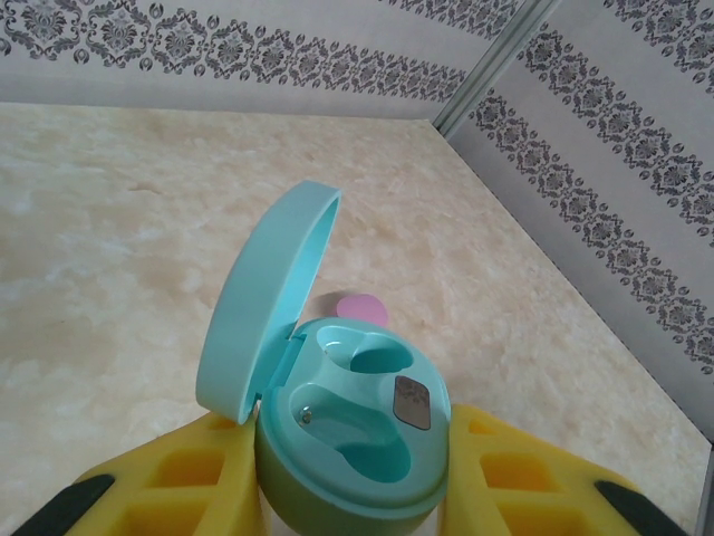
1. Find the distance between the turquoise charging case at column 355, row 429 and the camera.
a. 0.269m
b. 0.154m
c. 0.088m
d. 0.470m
c
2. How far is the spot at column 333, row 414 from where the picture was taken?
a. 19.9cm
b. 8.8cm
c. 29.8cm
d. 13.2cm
b
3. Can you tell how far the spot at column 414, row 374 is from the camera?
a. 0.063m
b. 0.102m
b
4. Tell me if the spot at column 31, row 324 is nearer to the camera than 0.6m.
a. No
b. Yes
b
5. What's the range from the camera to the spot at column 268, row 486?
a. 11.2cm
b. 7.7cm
b
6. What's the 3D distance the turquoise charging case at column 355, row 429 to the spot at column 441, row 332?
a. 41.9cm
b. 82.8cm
a
